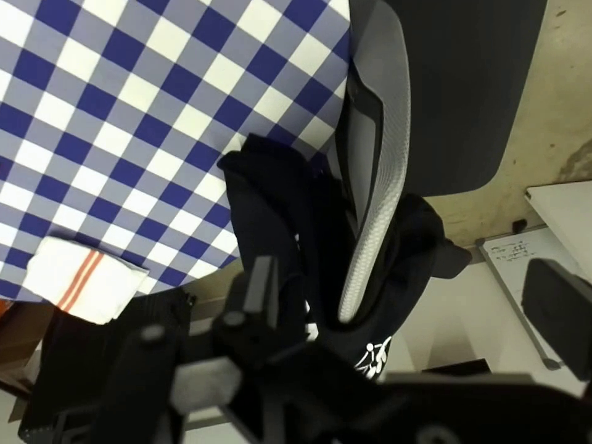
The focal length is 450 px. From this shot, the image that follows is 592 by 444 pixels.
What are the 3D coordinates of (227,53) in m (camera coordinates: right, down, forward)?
(-0.071, -0.174, 0.471)

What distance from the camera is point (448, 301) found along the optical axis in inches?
66.28

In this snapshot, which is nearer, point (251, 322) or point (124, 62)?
point (251, 322)

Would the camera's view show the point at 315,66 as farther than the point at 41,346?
No

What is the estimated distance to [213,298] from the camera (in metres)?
1.89

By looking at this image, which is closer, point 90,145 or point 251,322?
point 251,322

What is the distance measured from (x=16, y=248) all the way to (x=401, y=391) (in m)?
0.66

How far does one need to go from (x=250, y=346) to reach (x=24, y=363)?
5.774 ft

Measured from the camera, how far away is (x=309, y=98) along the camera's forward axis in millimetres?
510

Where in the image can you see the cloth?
(267, 209)

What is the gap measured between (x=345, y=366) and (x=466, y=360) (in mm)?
1582

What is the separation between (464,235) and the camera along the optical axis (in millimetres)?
1882

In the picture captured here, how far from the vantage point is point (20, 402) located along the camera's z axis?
1753 millimetres

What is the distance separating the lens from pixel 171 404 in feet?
0.31

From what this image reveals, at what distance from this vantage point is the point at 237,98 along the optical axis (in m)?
0.50

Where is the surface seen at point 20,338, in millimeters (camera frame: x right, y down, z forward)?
(-967, 409, 1628)

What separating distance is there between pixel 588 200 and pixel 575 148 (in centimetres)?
20.3

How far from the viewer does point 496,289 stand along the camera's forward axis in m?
1.69
